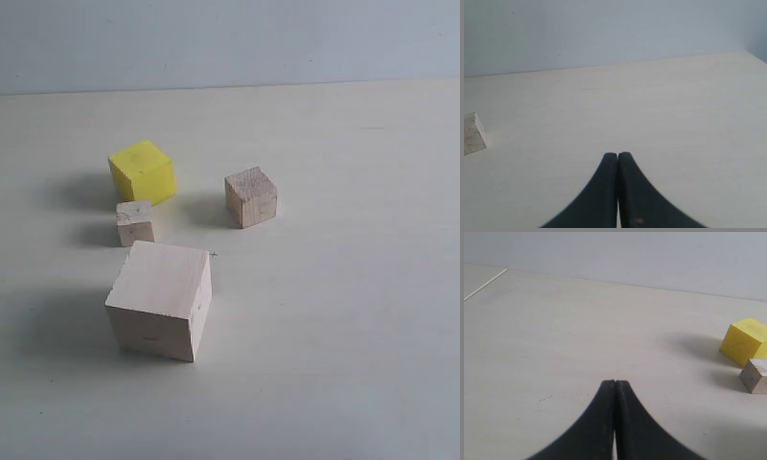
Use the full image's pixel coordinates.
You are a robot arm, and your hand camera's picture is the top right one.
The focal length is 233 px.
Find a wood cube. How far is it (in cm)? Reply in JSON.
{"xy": [473, 133], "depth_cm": 39.8}
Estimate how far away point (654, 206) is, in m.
0.071
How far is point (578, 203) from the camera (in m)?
0.074
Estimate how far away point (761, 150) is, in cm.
36.1
